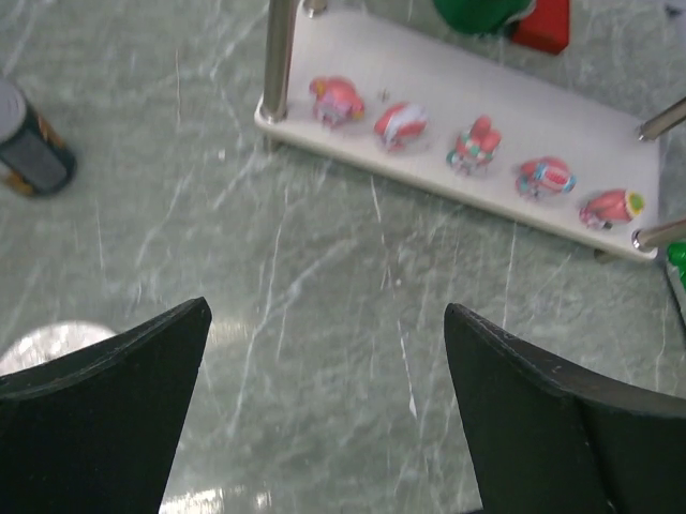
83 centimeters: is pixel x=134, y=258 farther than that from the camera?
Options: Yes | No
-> No
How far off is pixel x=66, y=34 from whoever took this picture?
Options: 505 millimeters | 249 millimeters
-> 505 millimeters
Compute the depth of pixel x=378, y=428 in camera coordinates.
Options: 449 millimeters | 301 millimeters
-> 449 millimeters
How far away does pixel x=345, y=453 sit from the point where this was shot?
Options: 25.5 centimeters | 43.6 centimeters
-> 43.6 centimeters
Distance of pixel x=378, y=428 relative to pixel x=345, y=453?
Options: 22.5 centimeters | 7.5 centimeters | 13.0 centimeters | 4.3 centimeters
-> 4.3 centimeters
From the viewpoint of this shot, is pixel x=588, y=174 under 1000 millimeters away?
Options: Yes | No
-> Yes
